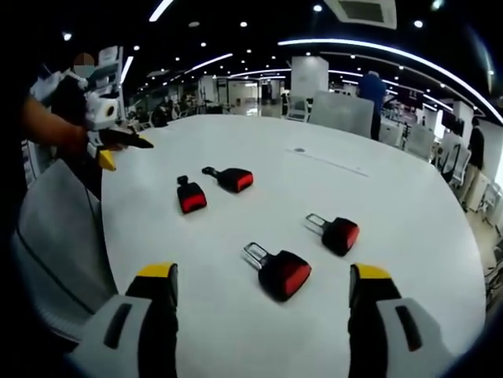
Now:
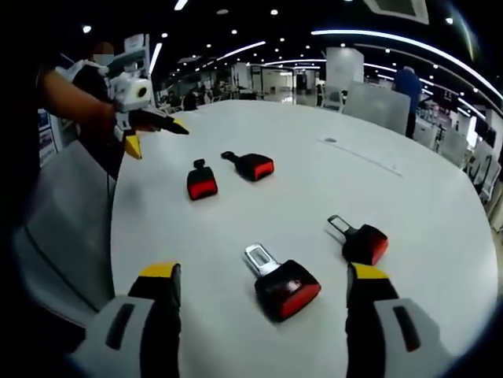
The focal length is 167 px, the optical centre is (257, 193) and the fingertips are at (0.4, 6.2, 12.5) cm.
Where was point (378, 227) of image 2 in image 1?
[348, 218]
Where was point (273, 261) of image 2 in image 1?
[267, 255]
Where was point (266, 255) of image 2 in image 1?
[261, 251]
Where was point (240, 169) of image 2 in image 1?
[222, 183]
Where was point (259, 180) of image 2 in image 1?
[241, 191]
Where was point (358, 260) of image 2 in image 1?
[336, 246]
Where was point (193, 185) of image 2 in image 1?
[185, 200]
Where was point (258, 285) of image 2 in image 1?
[261, 275]
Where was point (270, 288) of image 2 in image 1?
[272, 274]
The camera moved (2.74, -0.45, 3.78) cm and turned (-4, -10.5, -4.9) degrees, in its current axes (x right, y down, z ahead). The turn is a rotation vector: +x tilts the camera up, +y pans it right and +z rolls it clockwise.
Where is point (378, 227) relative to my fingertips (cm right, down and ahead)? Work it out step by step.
In image 1: (348, 218)
Lens distortion: too large to triangulate
Estimated depth: about 19.5 cm
Right of the camera: about 17.9 cm
Down from the camera: about 4.9 cm
Offset = (right, down, depth) - fingertips = (17.9, 4.9, 19.5) - (0.4, 6.2, 12.5) = (17.5, -1.3, 7.0) cm
Between the fingers? no
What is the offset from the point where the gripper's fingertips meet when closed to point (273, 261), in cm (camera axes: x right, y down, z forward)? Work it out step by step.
In image 1: (267, 255)
Lens distortion: small
With the camera's turn undone = (267, 255) rotated by (4, 10.5, 4.9) degrees = (293, 245)
Parallax in x = 293 - 273 = 20 px
Pixels from centre = 293 - 257 = 36 px
Depth = (focal length * move right - pixels from centre * move ahead) / parallax = (167 * 2.74 - 36 * 3.78) / 20 = (457.58 - 136.08) / 20 = 321.5 / 20 = 16.1 cm
Right of the camera: about 1.6 cm
Down from the camera: about 7.0 cm
Offset = (right, down, depth) - fingertips = (1.6, 7.0, 16.1) - (0.4, 6.2, 12.5) = (1.2, 0.8, 3.6) cm
Between the fingers? no
